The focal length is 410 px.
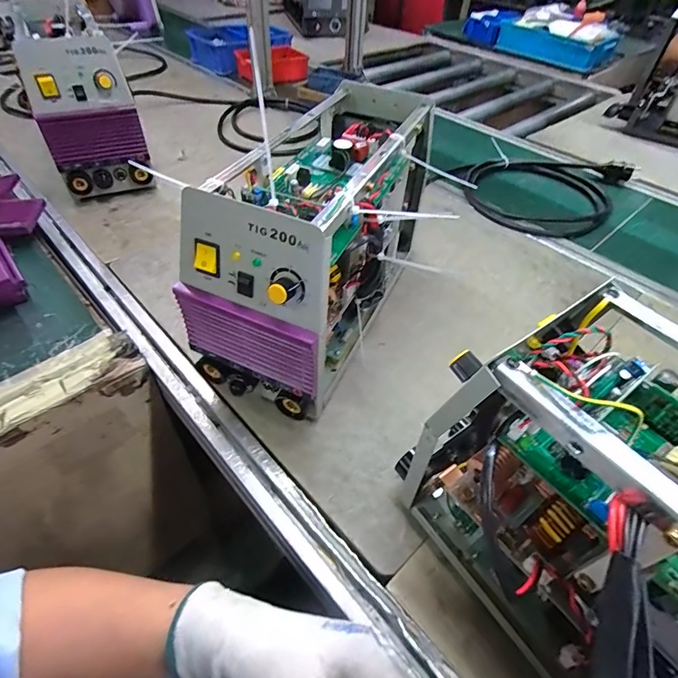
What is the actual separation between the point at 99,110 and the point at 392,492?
709mm

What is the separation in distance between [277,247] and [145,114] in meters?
0.857

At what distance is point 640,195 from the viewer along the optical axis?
2.814ft

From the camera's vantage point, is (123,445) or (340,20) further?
(340,20)

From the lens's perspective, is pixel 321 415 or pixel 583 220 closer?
pixel 321 415

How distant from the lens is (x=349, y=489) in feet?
1.388

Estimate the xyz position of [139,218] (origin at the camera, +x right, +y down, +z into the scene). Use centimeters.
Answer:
(-35.9, -21.8, 74.4)

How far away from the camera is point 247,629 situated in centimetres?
24.1

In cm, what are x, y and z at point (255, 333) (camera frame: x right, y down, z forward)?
(-7.7, -0.5, 38.4)

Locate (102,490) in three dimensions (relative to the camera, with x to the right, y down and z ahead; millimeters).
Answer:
(-339, 217, 593)

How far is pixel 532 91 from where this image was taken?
1409 mm

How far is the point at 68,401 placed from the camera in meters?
0.466

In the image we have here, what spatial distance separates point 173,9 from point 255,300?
2.073 meters

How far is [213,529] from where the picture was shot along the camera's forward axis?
0.849 metres

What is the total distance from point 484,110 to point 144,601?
1.455 m

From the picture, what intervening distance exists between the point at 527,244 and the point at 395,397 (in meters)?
0.430

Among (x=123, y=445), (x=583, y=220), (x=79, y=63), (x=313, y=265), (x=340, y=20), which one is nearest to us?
(x=313, y=265)

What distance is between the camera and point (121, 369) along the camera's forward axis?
1.639ft

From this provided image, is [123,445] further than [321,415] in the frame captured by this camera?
Yes

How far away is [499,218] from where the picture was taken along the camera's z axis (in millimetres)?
785

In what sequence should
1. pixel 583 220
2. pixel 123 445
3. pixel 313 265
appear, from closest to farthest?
pixel 313 265 < pixel 123 445 < pixel 583 220

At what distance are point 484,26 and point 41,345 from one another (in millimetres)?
1896

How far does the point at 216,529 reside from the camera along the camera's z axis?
850 millimetres
